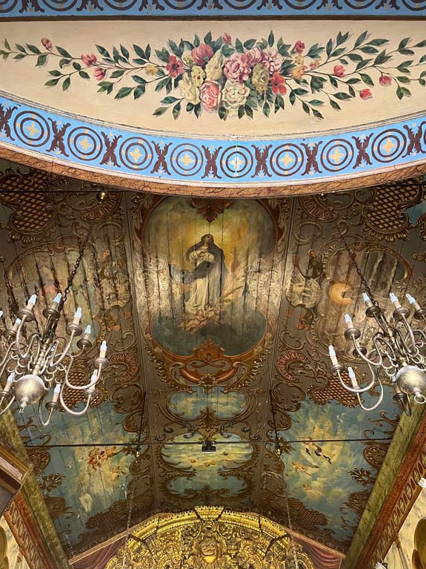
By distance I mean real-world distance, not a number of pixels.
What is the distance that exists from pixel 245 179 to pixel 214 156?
1.28 ft

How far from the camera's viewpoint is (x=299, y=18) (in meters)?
3.98

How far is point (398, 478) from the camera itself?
7.05 meters

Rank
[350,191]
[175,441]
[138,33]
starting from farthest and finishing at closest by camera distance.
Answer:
[175,441] → [350,191] → [138,33]

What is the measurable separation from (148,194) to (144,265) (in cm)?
100

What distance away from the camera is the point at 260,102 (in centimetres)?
463

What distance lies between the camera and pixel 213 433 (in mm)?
8354

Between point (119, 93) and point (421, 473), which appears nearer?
point (119, 93)

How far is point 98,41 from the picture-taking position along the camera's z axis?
416 cm

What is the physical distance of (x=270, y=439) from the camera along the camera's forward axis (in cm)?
824

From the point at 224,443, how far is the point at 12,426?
11.9 feet

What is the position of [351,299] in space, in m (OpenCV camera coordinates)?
(1.77, 0.19, 6.12)

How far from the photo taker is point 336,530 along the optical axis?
9.18 meters

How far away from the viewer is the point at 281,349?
6.88 m

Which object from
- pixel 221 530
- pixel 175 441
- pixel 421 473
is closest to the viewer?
pixel 421 473

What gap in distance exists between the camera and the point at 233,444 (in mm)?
8551

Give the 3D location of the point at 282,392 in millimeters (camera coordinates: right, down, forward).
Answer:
(1075, 1659, 7396)

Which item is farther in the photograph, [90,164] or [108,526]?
[108,526]

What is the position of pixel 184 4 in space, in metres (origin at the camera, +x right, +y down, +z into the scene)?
(-0.23, -2.27, 3.86)

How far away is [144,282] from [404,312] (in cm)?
326

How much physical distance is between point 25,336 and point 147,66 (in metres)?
3.67

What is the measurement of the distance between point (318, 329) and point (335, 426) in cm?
186
